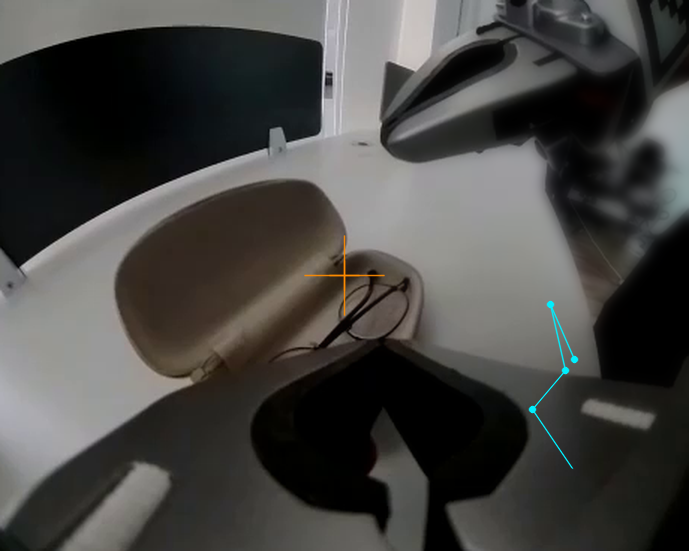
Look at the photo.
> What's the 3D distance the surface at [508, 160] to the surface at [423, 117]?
67.2 centimeters
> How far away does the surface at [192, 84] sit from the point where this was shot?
25.1 centimeters
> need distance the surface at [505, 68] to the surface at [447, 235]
19.5 centimeters
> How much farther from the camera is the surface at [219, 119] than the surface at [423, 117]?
23.4 centimeters
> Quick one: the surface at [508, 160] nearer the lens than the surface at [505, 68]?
No
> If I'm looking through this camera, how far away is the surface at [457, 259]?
21.4 centimeters
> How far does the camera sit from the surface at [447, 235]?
24.3 centimeters
